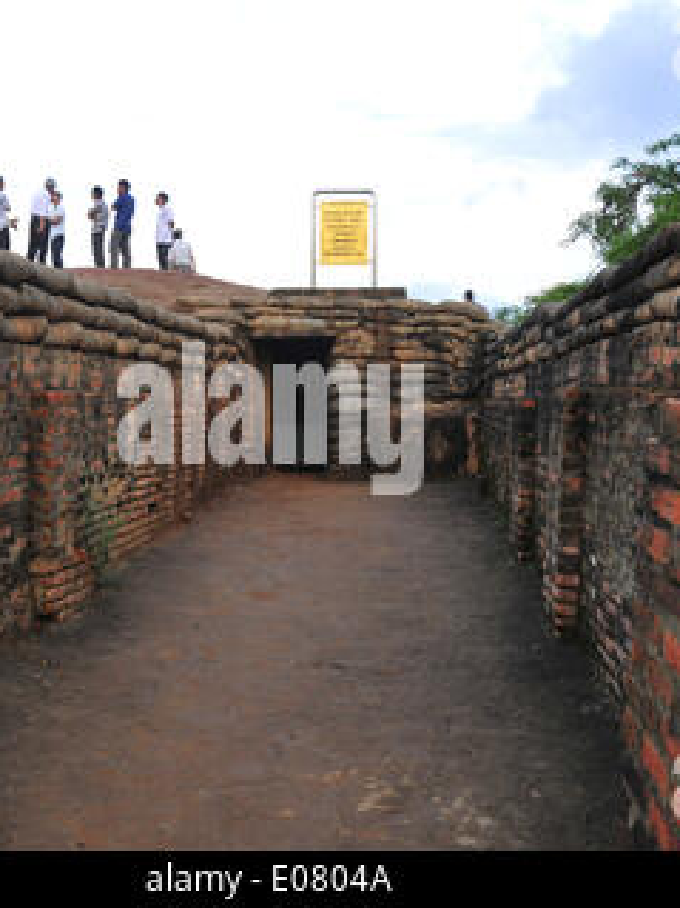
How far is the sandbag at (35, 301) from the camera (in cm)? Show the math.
Edges: (20, 302), (53, 303)
Real size ≈ 21.4 cm
Apparent size = √((53 − 20)² + (303 − 302)²) = 33 px
Focal length ≈ 840 px
Depth = focal length × real size / apparent size = 840 × 21.4 / 33 = 544.7 cm
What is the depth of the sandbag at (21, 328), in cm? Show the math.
Edges: (1, 328), (48, 329)
Real size ≈ 28.9 cm
Apparent size = √((48 − 1)² + (329 − 328)²) = 47 px
Depth = focal length × real size / apparent size = 840 × 28.9 / 47 = 516.5 cm
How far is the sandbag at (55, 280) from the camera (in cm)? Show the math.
Edges: (34, 276), (74, 285)
Real size ≈ 27.8 cm
Apparent size = √((74 − 34)² + (285 − 276)²) = 41 px
Depth = focal length × real size / apparent size = 840 × 27.8 / 41 = 569.6 cm
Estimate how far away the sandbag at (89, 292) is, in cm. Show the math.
Edges: (73, 287), (110, 298)
Real size ≈ 29.6 cm
Apparent size = √((110 − 73)² + (298 − 287)²) = 39 px
Depth = focal length × real size / apparent size = 840 × 29.6 / 39 = 637.5 cm
